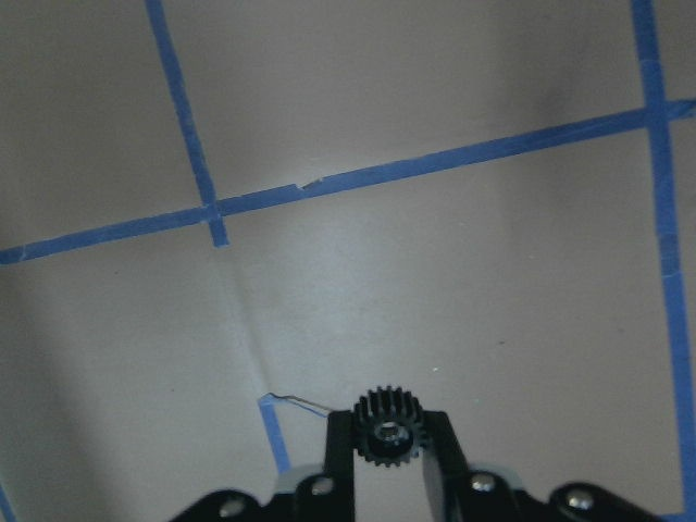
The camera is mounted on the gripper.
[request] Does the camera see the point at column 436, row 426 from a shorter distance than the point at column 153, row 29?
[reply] Yes.
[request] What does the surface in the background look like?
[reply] It is a plain, greyish-beige flat surface marked with strips of blue tape.
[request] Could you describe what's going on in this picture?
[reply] A black gripper reaches in from the bottom edge, with a small dark gear at the tips of its fingers. Behind it is a plain greyish-beige surface crossed by lines of blue tape, some of which are torn or peeling.
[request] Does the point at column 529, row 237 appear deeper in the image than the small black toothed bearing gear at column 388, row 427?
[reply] Yes.
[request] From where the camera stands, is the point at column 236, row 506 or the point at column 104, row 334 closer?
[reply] point at column 236, row 506
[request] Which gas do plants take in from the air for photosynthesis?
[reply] Carbon dioxide
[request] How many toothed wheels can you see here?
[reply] Just one
